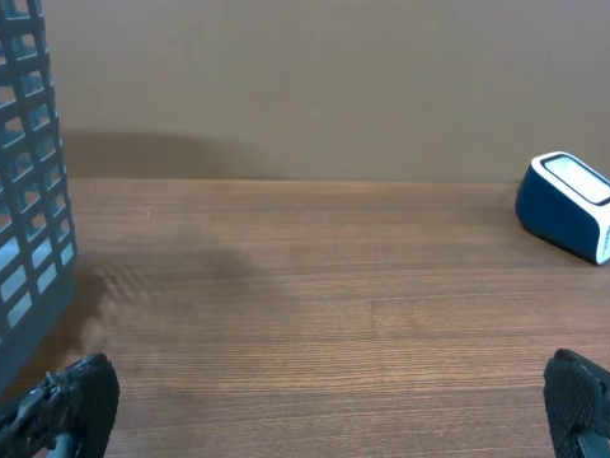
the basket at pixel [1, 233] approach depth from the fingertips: 6 inches
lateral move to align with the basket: left: 8 inches
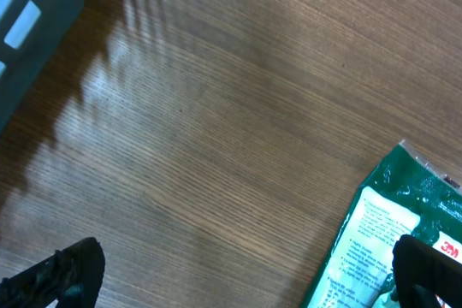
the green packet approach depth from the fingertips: 5 inches
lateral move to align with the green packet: right: 5 inches
